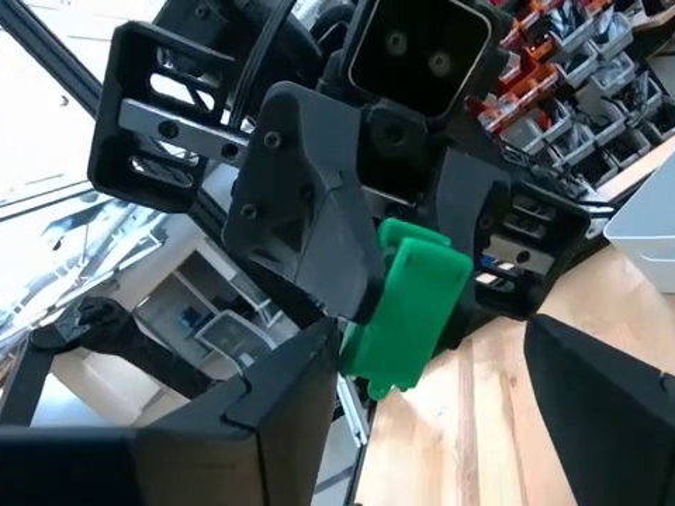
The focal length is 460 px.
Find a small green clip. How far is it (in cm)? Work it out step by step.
Position in the image: (390, 345)
Edge pixels: (375, 399), (431, 231)
Size in the image = sqrt((431 - 375)**2 + (399 - 231)**2) = 177 px
Physical size ~ 4.2 cm
Depth = focal length * physical size / size in the image = 460 * 4.2 / 177 = 10.9 cm
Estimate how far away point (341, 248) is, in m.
0.111
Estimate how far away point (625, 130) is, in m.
2.036
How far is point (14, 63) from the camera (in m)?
2.365
